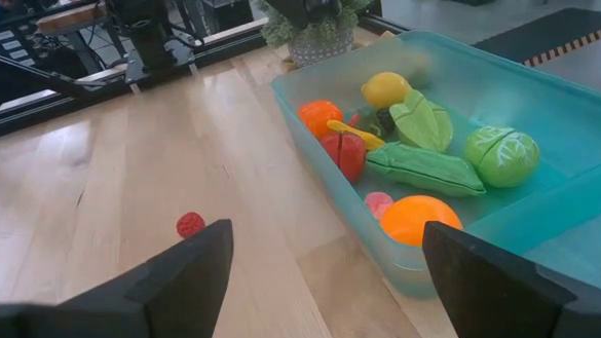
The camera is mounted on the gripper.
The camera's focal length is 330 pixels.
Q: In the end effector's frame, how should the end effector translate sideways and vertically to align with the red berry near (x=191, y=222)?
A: 105mm to the left, 77mm down
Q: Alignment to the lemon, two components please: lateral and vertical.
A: 80mm to the right, 23mm up
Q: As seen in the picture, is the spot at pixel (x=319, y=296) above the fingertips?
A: no
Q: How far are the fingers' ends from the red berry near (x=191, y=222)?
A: 206mm
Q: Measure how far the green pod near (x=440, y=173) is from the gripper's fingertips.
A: 183mm
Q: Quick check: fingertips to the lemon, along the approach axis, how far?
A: 271mm
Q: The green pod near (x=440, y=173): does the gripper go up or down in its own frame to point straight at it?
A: down
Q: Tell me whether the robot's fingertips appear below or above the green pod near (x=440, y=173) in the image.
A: below
